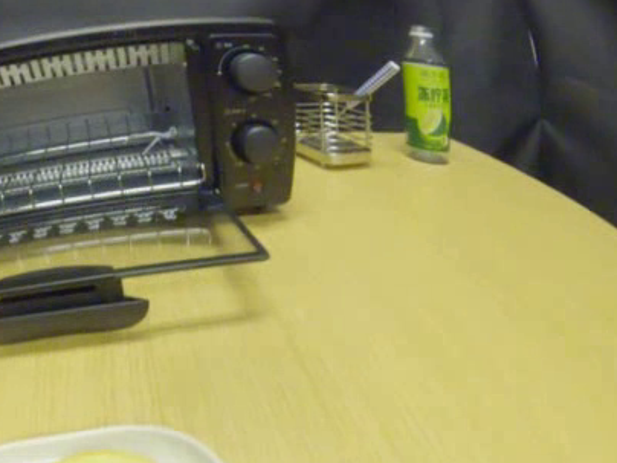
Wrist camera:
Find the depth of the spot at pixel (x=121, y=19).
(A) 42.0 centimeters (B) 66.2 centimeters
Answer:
B
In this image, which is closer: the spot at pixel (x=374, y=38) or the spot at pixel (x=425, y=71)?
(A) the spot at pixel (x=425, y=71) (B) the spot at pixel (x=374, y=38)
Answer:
A
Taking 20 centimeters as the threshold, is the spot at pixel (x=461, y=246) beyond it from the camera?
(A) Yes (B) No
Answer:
A
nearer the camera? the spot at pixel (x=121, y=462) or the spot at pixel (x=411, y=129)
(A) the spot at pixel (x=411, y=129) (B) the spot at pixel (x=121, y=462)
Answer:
B
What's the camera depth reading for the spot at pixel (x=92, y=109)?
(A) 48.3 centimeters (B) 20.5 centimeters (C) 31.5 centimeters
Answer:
A
